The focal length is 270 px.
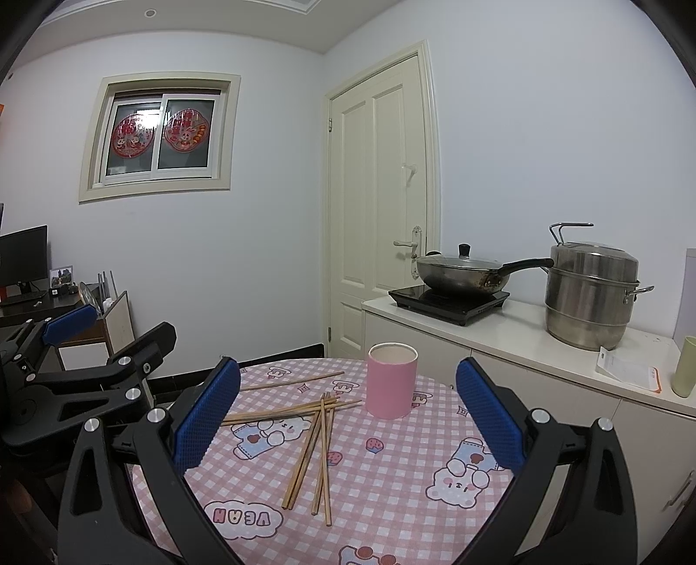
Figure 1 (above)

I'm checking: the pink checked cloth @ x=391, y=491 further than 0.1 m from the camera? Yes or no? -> Yes
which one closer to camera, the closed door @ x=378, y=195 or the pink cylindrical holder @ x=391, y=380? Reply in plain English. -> The pink cylindrical holder is nearer.
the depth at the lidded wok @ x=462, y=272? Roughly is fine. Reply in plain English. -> Maybe 0.7 m.
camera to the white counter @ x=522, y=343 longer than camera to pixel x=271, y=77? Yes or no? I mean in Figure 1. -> No
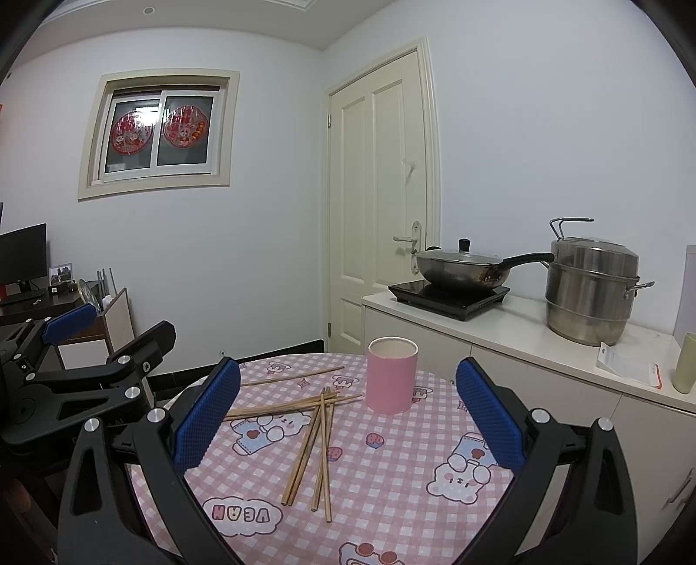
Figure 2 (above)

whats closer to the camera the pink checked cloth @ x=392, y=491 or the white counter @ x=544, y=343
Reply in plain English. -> the pink checked cloth
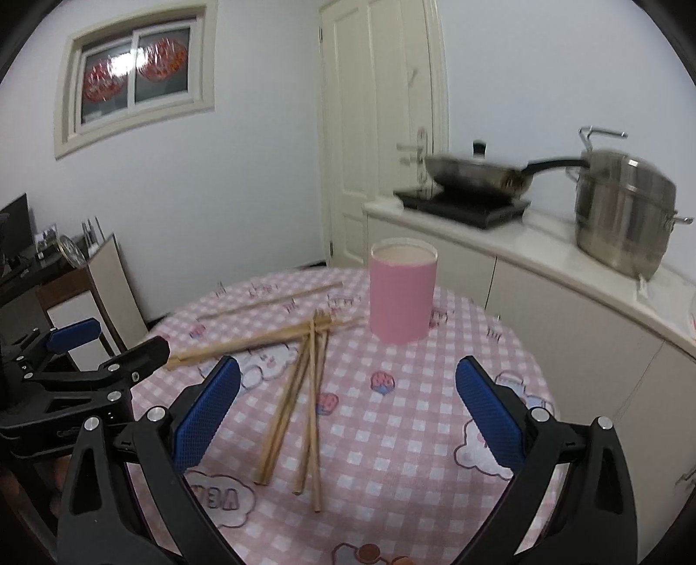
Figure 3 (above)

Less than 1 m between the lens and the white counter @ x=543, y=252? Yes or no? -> Yes
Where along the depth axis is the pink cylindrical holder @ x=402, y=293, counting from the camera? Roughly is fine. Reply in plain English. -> The depth is 0.3 m.
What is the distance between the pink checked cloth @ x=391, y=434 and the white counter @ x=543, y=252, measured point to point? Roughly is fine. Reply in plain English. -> 0.4 m
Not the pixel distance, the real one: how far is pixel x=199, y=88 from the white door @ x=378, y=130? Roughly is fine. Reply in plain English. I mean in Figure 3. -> My estimate is 1.1 m.
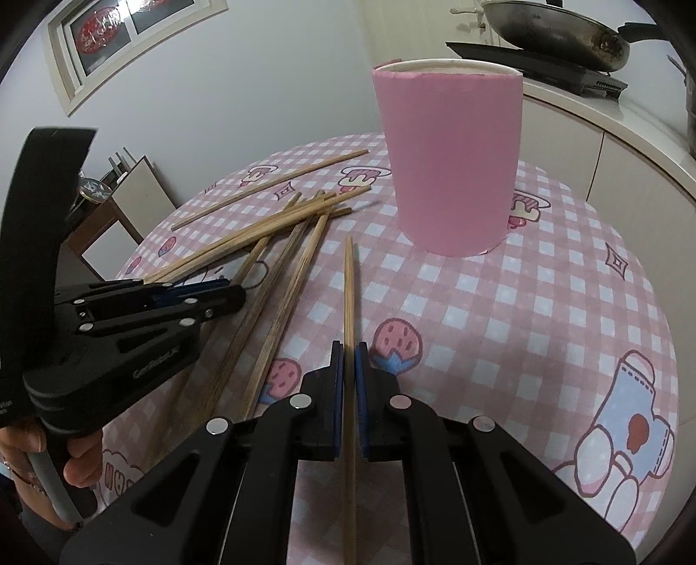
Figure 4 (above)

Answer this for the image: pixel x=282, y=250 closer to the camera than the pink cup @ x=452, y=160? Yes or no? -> No
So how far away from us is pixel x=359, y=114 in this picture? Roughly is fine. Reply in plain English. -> The depth is 1.4 m.
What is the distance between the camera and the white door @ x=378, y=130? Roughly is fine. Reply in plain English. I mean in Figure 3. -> I'd say 1.2 m.
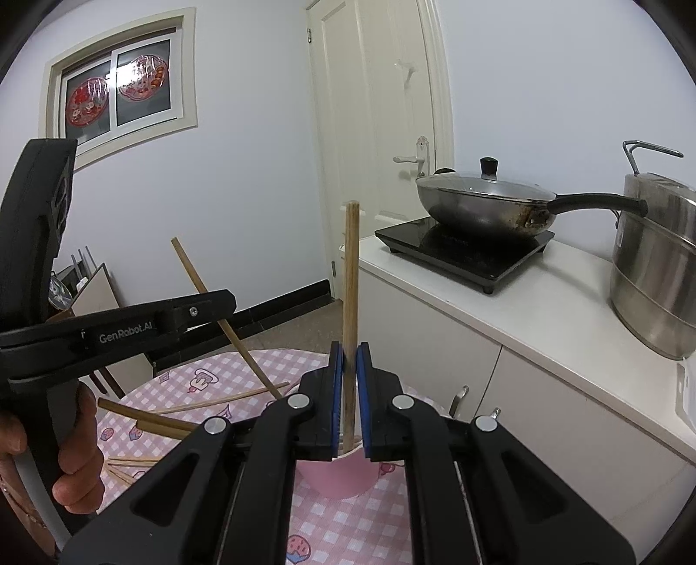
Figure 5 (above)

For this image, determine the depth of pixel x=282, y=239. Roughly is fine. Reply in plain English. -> Pixel x=282, y=239 sits about 1.6 m away.
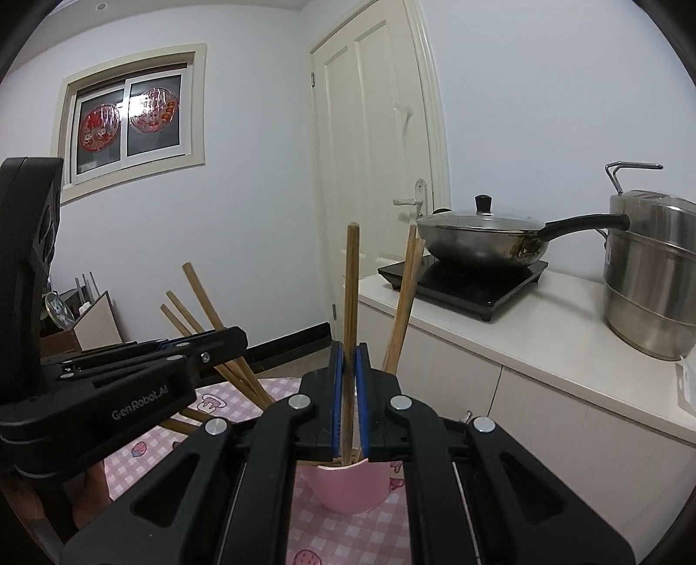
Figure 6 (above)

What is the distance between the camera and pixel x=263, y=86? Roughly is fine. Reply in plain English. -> The camera is 1.3 m from pixel x=263, y=86.
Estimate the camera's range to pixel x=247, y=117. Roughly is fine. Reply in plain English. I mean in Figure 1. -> Its depth is about 1.5 m.
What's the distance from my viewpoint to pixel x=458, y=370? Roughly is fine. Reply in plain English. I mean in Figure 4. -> The depth is 0.1 m.
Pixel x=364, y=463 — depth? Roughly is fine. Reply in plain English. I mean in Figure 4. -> It's about 0.1 m away.
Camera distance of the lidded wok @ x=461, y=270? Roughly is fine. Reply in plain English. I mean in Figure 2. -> 0.7 m from the camera.
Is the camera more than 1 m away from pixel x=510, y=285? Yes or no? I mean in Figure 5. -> No
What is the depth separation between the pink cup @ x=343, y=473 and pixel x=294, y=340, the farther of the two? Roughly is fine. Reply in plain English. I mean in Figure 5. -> Around 1.4 m deeper.
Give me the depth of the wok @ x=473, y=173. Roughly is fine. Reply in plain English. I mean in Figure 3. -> Roughly 0.5 m.
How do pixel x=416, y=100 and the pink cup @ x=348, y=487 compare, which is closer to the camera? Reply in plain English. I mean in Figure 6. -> The pink cup @ x=348, y=487, I think.
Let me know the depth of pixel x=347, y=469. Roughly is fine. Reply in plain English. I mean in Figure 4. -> 0.1 m, roughly.
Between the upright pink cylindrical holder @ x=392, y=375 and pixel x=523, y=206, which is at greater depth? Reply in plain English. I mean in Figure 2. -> The more distant is pixel x=523, y=206.
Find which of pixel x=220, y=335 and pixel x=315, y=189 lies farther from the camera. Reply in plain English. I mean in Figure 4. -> Pixel x=315, y=189 is more distant.
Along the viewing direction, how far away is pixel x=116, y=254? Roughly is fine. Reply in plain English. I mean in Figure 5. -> Pixel x=116, y=254 sits about 1.1 m away.
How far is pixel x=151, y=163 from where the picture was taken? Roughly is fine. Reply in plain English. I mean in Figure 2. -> The depth is 1.2 m.
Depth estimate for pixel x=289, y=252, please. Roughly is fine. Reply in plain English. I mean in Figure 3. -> About 1.8 m.
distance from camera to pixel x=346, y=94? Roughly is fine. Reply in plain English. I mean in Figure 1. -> I'd estimate 1.5 m.
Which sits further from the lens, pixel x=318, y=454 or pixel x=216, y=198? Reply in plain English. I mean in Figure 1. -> I'd go with pixel x=216, y=198.
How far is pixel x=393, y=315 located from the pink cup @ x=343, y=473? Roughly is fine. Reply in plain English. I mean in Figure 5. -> About 0.4 m.
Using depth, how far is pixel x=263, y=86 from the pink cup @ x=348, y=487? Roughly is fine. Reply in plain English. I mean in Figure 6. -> Roughly 1.9 m.
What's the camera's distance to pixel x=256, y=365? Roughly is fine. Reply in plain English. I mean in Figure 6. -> Maybe 1.6 m.
